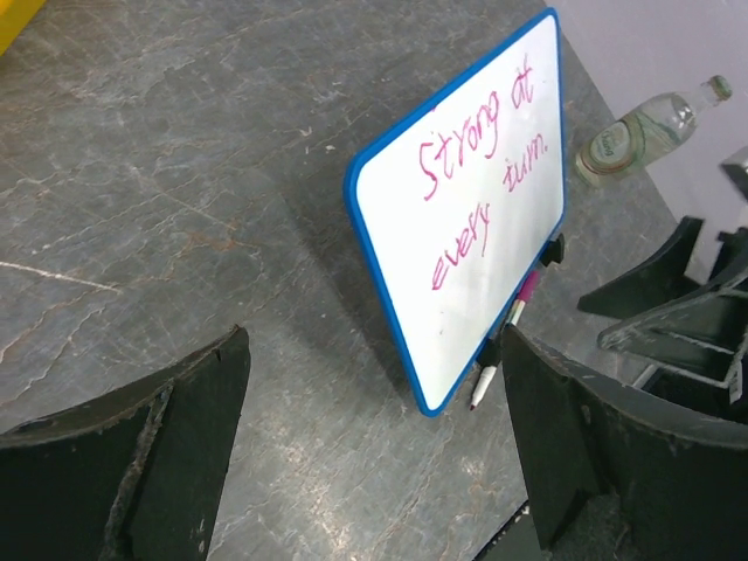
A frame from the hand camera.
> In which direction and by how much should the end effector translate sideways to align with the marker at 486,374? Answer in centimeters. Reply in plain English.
The sideways correction needed to align the end effector with the marker at 486,374 is 9.6 cm right.
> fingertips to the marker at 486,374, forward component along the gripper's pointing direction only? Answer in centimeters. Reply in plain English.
Measured along the approach axis, the fingertips are short of the marker at 486,374 by 11.6 cm.
